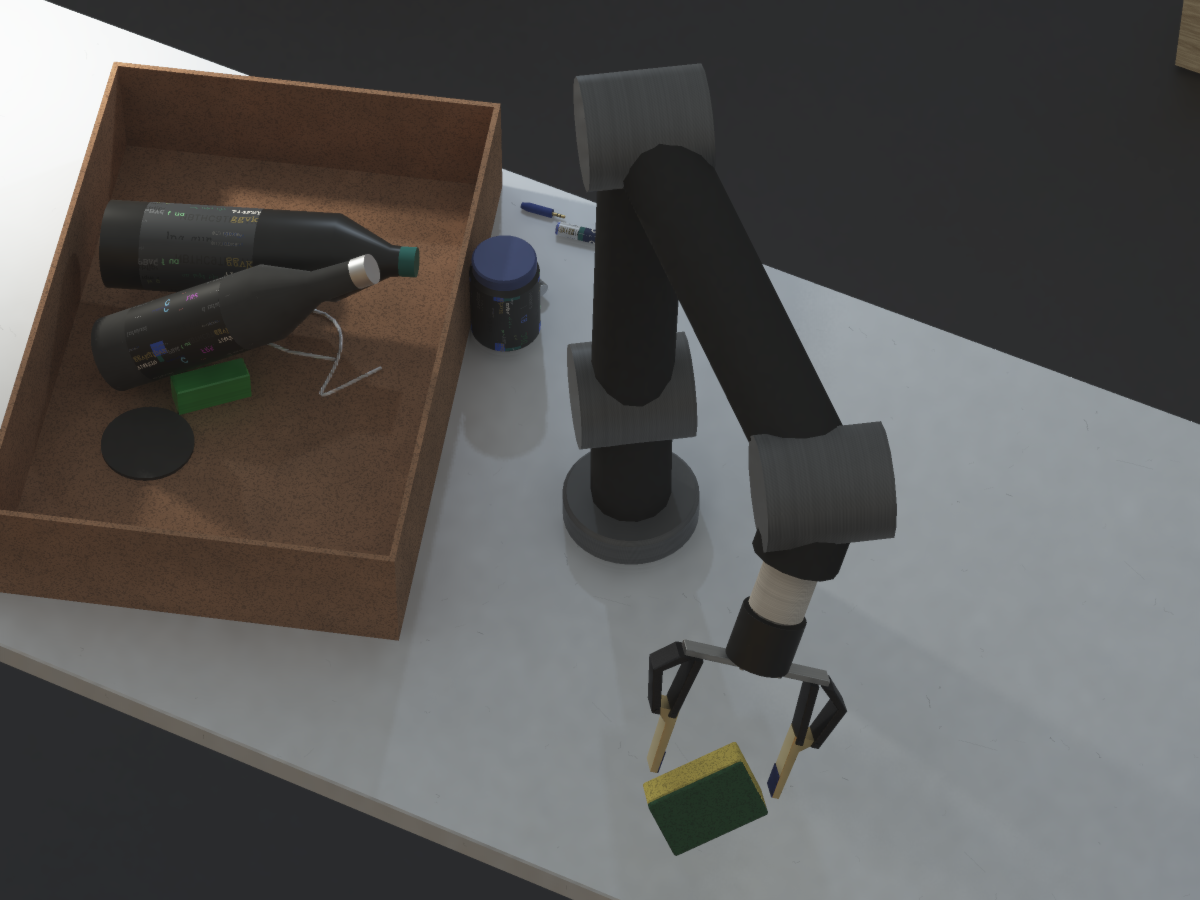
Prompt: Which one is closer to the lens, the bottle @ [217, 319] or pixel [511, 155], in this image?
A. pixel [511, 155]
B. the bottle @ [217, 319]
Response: B. the bottle @ [217, 319]

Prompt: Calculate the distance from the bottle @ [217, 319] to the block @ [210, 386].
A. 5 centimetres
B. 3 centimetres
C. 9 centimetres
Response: C. 9 centimetres

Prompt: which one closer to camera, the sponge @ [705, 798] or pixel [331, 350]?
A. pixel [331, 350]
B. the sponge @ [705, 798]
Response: B. the sponge @ [705, 798]

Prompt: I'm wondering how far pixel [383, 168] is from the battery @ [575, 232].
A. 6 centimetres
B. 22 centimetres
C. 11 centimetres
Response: B. 22 centimetres

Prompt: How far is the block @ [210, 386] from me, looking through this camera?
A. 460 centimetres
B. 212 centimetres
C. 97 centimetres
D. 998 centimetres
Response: A. 460 centimetres

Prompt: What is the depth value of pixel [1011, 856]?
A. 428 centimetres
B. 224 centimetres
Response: A. 428 centimetres

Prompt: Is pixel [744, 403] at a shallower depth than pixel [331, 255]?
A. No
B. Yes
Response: B. Yes

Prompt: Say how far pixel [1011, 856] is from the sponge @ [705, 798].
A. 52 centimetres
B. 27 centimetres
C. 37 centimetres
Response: C. 37 centimetres

